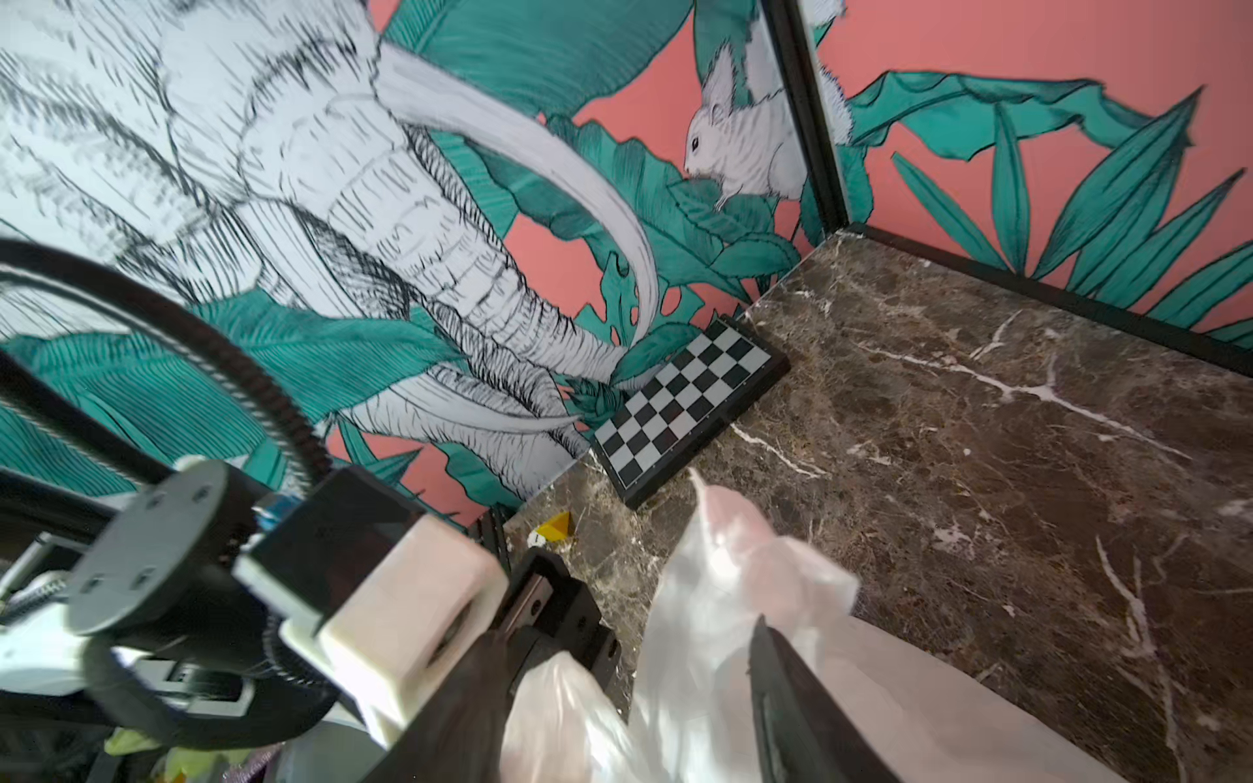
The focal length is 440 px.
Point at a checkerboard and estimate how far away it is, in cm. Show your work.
Position in the image: (724, 370)
Endpoints: (609, 476), (758, 338)
Apparent size = √((758 − 609)² + (476 − 338)²) = 203 px
True size ≈ 27.5 cm
Distance = focal length × true size ÷ apparent size = 440 × 27.5 ÷ 203 = 59.6 cm
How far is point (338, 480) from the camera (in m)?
0.103
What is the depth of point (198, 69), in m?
0.377
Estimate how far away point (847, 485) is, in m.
0.470
